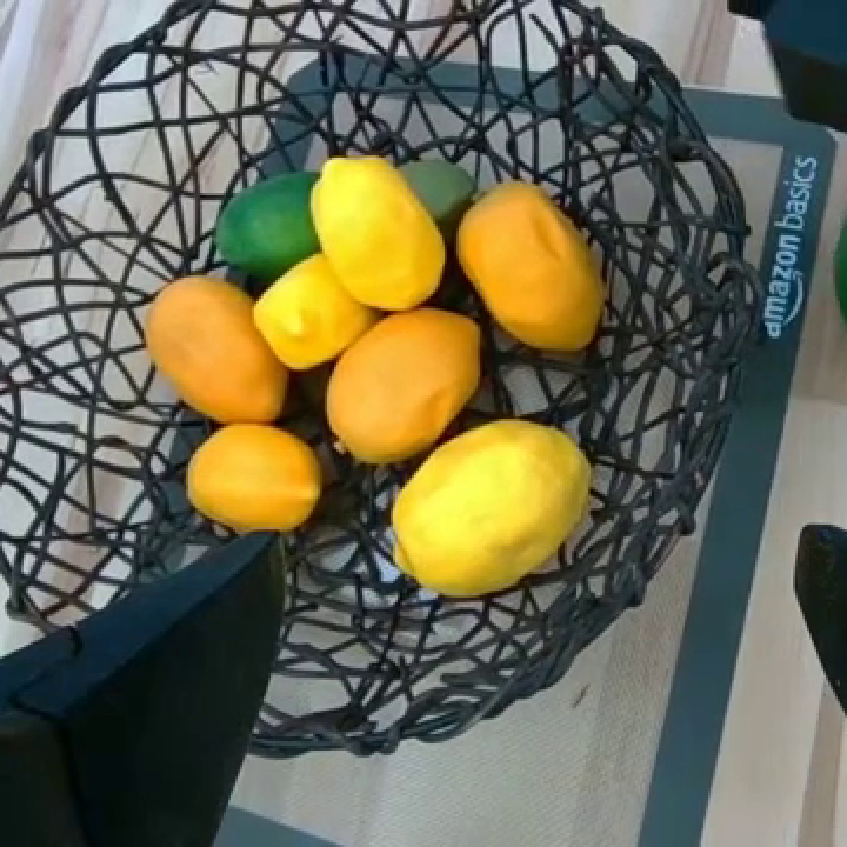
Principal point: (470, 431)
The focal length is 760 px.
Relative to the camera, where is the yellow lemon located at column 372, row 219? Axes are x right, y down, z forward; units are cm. (-3.9, -8.4, 30.1)
